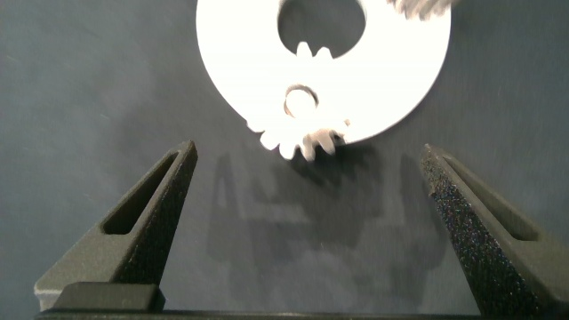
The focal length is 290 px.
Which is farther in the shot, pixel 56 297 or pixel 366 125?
pixel 366 125

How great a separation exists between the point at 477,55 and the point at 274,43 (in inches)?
4.47

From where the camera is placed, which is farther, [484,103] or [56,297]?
[484,103]

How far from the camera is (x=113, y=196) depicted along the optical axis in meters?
0.17

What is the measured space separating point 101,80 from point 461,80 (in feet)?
0.69

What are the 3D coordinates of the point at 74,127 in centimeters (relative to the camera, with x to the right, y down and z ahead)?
(-12.7, -2.0, 17.3)

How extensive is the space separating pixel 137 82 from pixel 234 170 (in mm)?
79

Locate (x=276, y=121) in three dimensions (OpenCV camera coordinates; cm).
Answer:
(-0.4, -1.6, 12.3)

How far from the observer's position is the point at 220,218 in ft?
0.55

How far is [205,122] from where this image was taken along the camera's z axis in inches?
6.64

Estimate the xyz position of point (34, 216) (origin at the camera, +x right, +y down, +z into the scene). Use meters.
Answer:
(-0.152, 0.035, 0.174)

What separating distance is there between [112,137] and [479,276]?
0.19m

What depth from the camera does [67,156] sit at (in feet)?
0.57

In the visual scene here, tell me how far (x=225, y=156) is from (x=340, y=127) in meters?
0.08

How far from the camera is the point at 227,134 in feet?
0.55

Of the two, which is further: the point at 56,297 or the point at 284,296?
the point at 284,296

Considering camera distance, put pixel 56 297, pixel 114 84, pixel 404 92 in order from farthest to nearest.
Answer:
1. pixel 114 84
2. pixel 404 92
3. pixel 56 297

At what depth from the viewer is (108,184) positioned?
0.17 metres

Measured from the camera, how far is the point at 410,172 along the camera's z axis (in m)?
0.16

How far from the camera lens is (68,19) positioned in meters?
0.17

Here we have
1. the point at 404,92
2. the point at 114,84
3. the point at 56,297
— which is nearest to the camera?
the point at 56,297

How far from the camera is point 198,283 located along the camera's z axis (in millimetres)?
168

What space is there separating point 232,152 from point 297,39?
7.5cm
